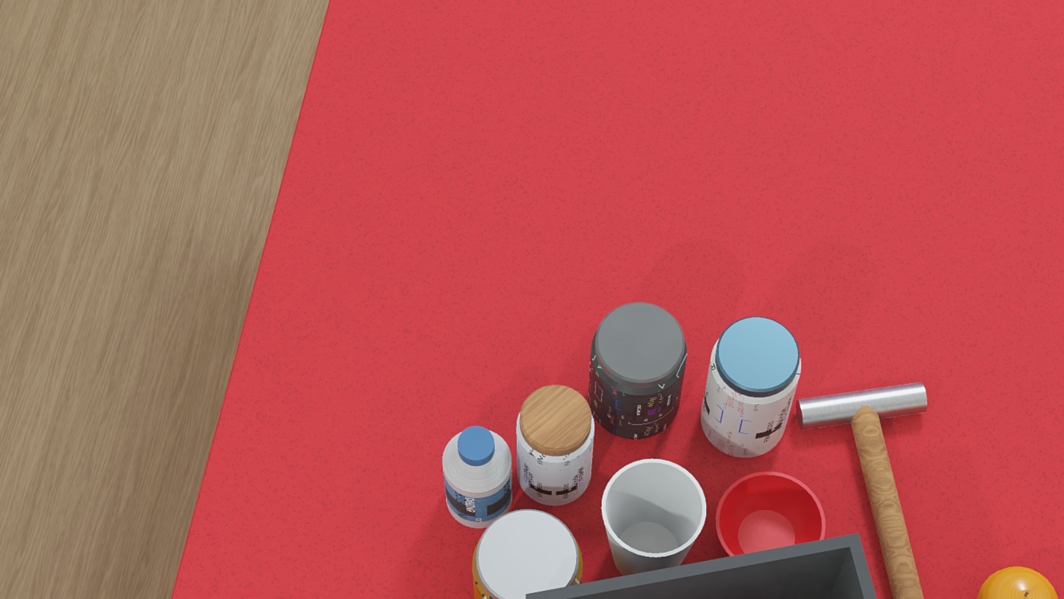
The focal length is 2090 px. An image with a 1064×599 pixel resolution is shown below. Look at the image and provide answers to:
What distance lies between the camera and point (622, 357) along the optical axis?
1721 millimetres

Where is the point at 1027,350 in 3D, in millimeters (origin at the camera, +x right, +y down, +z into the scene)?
(441, 46, 1856)

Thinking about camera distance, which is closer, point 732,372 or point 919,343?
point 732,372

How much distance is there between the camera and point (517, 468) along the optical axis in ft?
5.82

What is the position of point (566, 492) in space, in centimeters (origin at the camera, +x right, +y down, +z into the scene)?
(2.9, 16.3, 176.0)

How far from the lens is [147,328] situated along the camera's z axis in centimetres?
270.9

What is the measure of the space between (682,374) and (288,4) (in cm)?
136.8

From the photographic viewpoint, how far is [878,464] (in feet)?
5.84

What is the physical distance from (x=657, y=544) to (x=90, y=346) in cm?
115.9

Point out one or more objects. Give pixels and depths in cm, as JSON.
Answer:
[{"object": "jar", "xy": [750, 386], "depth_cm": 168.7}]

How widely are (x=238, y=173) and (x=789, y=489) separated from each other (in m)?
1.25

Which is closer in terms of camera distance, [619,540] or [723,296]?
[619,540]

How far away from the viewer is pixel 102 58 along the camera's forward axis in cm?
289.6

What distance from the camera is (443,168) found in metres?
1.94

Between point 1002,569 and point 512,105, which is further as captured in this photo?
point 512,105

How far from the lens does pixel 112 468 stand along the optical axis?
2.62 m

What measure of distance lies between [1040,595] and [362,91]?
30.53 inches

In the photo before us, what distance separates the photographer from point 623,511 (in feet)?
5.73
